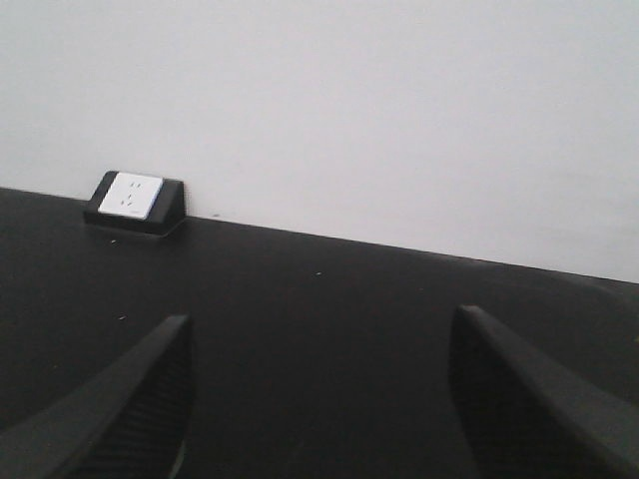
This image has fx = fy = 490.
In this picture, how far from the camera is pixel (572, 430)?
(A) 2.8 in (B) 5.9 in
A
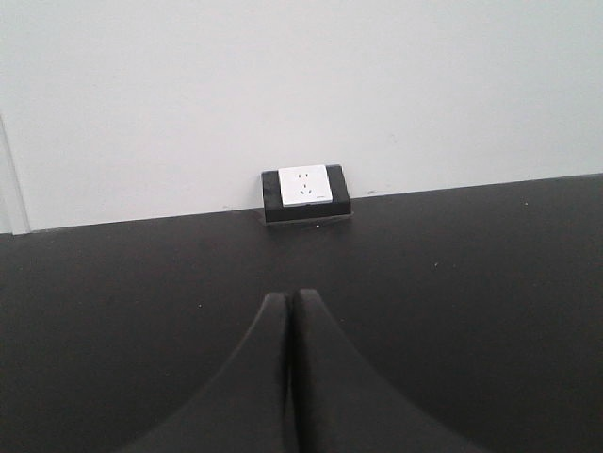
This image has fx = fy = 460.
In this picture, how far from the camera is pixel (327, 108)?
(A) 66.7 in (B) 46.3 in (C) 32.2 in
C
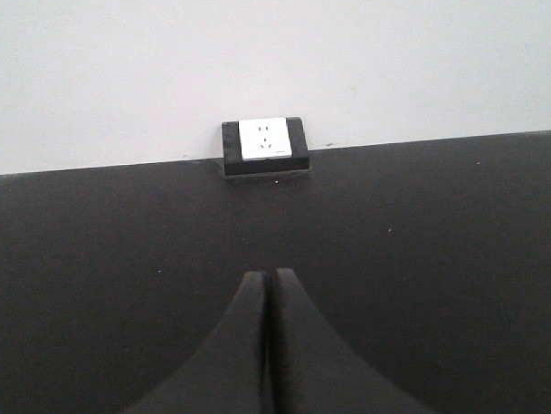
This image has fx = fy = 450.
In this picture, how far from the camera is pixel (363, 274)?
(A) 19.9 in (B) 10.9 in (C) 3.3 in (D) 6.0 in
A
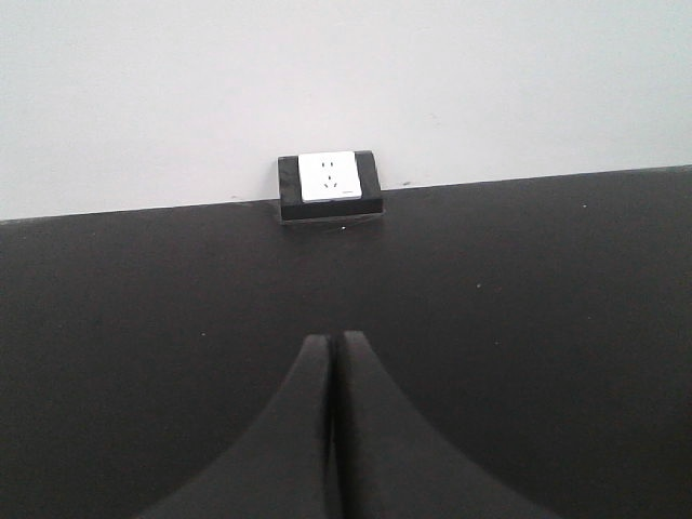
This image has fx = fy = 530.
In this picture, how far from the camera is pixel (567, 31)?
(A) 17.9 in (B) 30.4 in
B
